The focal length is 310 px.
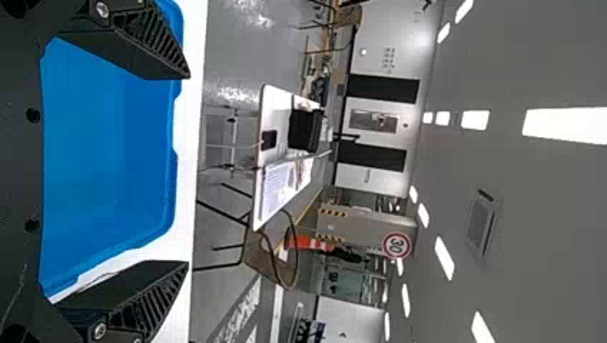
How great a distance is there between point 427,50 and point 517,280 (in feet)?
23.210

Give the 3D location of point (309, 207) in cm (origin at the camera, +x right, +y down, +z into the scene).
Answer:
(14.8, 91.9, 756.7)

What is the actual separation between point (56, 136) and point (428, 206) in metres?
7.606

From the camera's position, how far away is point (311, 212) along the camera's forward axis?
25.367 ft

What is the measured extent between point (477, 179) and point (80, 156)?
197.43 inches

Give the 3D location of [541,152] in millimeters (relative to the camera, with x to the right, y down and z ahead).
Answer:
(2302, -176, 2968)

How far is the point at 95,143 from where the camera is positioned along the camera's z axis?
1.317ft

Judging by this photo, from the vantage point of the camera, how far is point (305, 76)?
4831 mm

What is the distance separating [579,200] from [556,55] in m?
1.556

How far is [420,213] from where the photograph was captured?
26.299 ft

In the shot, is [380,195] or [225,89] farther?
[380,195]

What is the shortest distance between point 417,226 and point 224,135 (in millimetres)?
6836

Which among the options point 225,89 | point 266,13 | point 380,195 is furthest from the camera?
point 380,195

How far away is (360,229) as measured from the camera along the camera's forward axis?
8287 millimetres

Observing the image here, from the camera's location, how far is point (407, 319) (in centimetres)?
729.7

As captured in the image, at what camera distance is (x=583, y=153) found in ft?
7.892

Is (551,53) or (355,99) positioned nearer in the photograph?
(551,53)

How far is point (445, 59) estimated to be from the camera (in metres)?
7.803

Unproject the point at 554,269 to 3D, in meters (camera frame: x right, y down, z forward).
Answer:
(2.051, 0.813, 2.509)

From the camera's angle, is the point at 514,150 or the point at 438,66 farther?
the point at 438,66

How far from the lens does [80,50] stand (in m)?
0.367

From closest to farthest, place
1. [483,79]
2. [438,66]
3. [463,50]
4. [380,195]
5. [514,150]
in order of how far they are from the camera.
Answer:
1. [514,150]
2. [483,79]
3. [463,50]
4. [438,66]
5. [380,195]

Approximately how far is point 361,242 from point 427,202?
2.040 m
